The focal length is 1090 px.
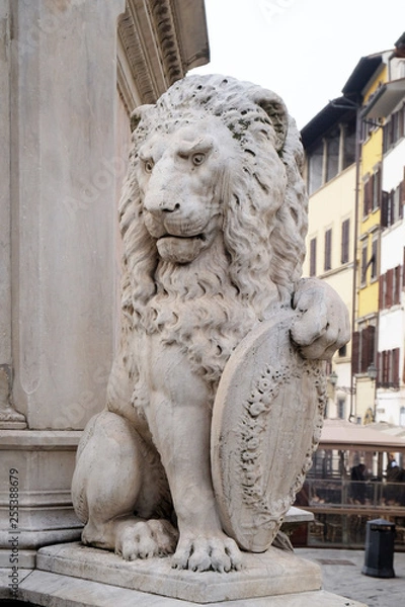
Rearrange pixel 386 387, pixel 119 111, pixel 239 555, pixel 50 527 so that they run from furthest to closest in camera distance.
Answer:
pixel 386 387 → pixel 119 111 → pixel 50 527 → pixel 239 555

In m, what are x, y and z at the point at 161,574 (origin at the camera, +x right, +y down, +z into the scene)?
(-0.12, 0.79, 3.16)

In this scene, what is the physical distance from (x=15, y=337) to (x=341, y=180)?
99.3 feet

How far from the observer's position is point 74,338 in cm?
399

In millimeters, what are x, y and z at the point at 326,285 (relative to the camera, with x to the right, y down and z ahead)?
(383, -55, 3361)

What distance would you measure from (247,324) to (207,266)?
0.22m

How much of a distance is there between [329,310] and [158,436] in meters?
0.64

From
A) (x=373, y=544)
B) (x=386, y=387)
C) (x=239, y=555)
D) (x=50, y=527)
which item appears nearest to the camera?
(x=239, y=555)

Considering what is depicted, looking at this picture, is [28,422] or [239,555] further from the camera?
[28,422]

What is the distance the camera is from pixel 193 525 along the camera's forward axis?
10.6 ft

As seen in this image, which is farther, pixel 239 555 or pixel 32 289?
pixel 32 289

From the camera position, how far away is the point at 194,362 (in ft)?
10.7

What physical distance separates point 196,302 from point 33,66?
1261mm

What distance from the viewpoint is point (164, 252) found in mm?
3326

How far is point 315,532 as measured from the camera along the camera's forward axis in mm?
13719

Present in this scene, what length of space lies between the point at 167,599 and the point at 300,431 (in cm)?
65

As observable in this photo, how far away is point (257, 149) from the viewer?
131 inches

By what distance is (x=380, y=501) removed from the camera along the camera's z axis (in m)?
13.7

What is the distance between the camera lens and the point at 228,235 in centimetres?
332

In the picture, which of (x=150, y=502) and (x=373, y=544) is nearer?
(x=150, y=502)

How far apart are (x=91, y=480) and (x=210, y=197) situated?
960 mm

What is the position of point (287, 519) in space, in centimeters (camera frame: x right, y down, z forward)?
(34, 88, 444)

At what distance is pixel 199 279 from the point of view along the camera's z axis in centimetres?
333
